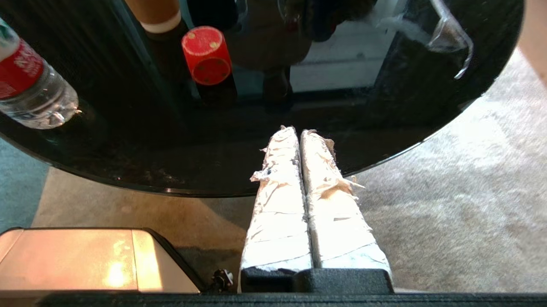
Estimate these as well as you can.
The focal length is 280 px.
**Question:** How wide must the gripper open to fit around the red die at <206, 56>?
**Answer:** 4.7 centimeters

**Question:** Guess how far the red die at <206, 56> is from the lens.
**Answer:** Around 29.2 centimeters.

